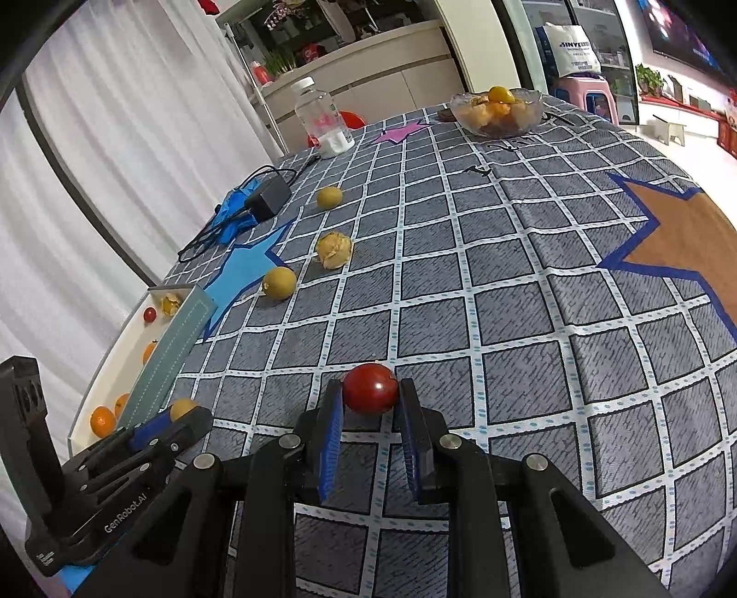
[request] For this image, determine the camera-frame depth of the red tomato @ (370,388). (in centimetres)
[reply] Approx. 11.0 centimeters.
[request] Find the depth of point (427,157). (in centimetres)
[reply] Approx. 29.2 centimeters.
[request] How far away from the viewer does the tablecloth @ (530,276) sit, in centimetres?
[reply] Approx. 13.9 centimeters.
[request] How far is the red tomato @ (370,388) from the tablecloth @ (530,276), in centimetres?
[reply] Approx. 10.5 centimeters.
